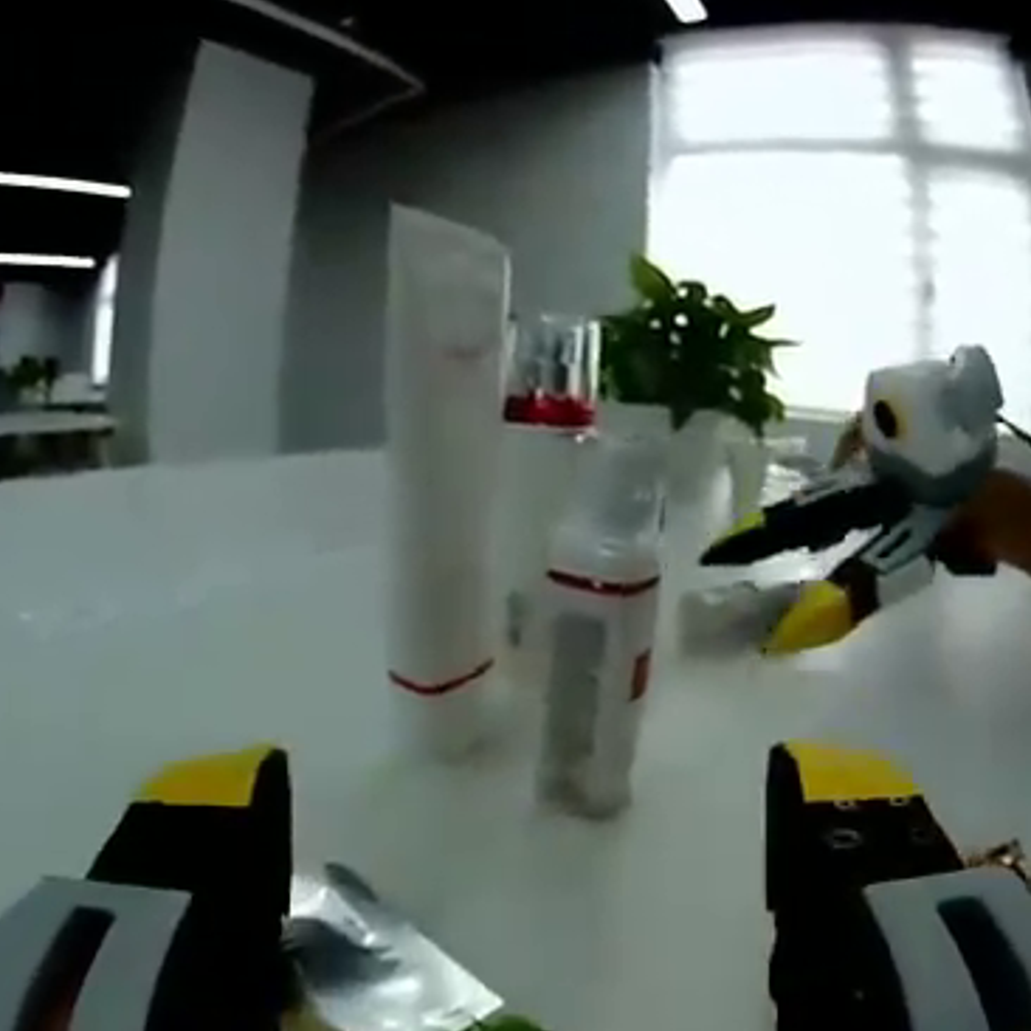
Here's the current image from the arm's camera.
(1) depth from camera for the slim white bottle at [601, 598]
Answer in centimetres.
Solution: Around 16.2 centimetres.
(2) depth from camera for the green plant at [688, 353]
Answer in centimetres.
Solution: Around 88.7 centimetres.
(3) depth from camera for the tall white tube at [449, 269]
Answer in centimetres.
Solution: Around 18.5 centimetres.
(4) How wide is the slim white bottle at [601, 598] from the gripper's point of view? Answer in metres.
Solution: 0.033 metres
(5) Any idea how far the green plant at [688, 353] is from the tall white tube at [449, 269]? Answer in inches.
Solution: Roughly 30.4 inches.
